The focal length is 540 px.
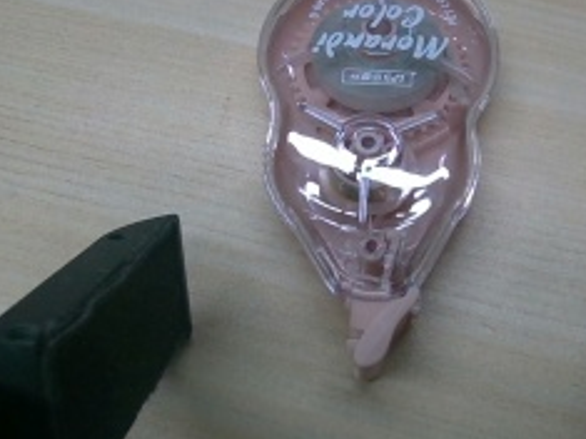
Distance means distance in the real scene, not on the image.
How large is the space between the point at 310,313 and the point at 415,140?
39 mm

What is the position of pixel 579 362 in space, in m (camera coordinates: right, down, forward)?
(0.052, 0.026, 0.092)

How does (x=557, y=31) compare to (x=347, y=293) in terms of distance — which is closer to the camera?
(x=347, y=293)

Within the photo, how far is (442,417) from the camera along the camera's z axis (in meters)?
0.092

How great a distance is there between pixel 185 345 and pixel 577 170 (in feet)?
0.285

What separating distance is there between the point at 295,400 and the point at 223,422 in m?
0.013

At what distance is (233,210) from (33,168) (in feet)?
0.150

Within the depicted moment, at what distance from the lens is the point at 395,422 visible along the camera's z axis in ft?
0.305

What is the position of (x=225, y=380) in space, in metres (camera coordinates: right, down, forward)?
(-0.012, 0.029, 0.101)

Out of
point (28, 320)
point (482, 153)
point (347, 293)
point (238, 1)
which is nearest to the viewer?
point (28, 320)

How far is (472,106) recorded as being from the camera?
10.7cm

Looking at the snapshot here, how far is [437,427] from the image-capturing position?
91 mm

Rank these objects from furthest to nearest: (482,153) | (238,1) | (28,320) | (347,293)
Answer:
(238,1), (482,153), (347,293), (28,320)

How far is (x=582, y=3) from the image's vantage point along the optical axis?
12.8cm

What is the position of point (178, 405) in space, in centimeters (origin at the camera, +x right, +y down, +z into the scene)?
(-2.0, 3.3, 10.0)

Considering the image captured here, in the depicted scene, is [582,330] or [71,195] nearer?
[582,330]

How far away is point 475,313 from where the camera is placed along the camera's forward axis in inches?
3.89

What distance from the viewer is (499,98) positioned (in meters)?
0.119

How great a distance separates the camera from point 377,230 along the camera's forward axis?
97mm

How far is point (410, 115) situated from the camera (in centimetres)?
10.6

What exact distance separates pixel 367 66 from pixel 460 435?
73 millimetres

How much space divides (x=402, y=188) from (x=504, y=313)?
30 millimetres
